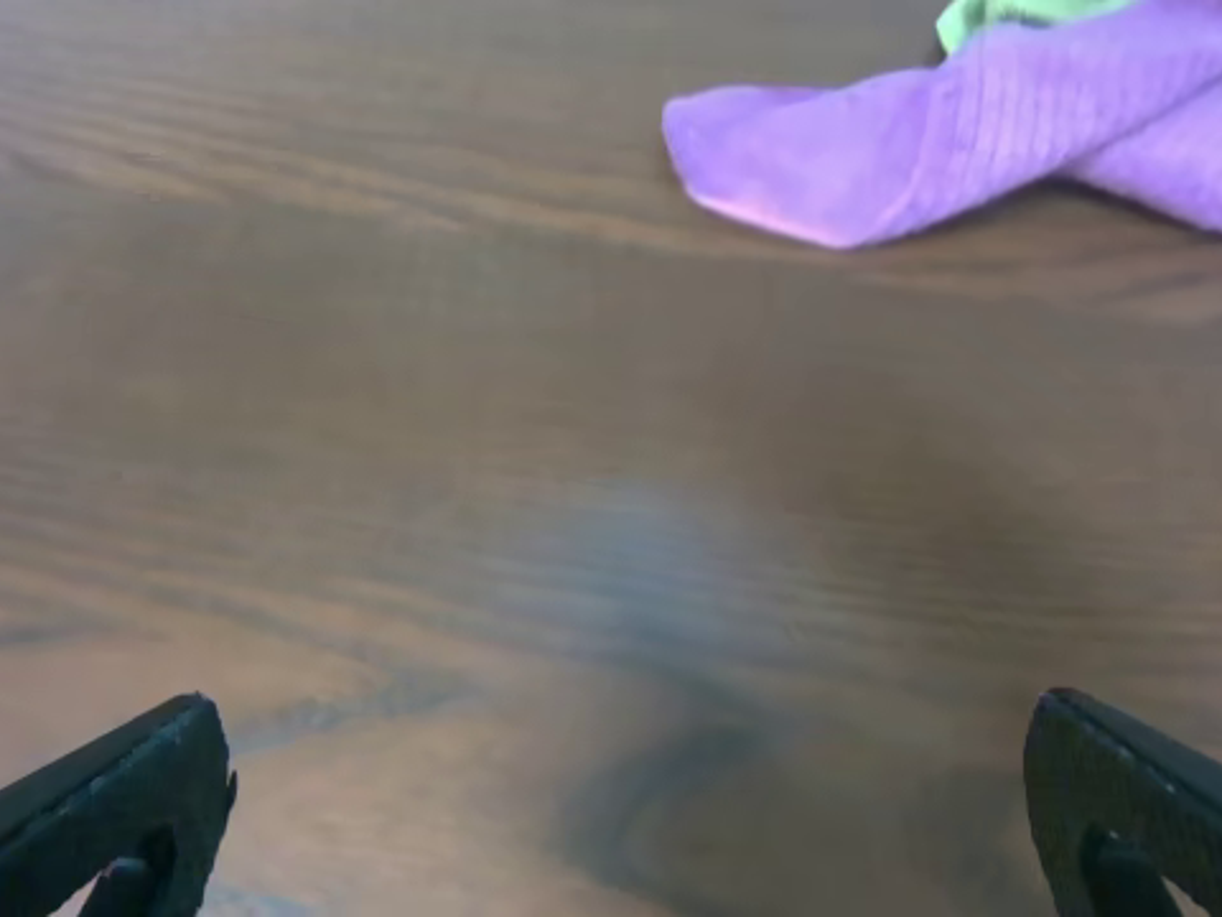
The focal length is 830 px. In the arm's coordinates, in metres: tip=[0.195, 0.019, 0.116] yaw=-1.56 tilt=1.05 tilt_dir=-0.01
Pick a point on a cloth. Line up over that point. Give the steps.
Cloth: pixel (1195, 103)
Spot straight below the gripper: (596, 906)
Offset right in the picture ≈ 0.235 m
Offset up in the picture ≈ 0.282 m
Picture right, in the arm's axes = (cos(yaw), sin(yaw)) = (cos(-1.56), sin(-1.56)) = (0.011, -1.000)
Picture up, in the arm's axes = (-sin(yaw), cos(yaw)) = (1.000, 0.011)
Move = offset right × picture right + offset up × picture up = 0.235 × (0.011, -1.000) + 0.282 × (1.000, 0.011) = (0.285, -0.232) m
Goal = tip + move = (0.195, 0.019) + (0.285, -0.232) = (0.480, -0.213) m
Distance to move = √(0.285² + (-0.232)²) = 0.367 m
Lined up to begin with (within 0.02 m)? 0.367 ≥ 0.02, so no
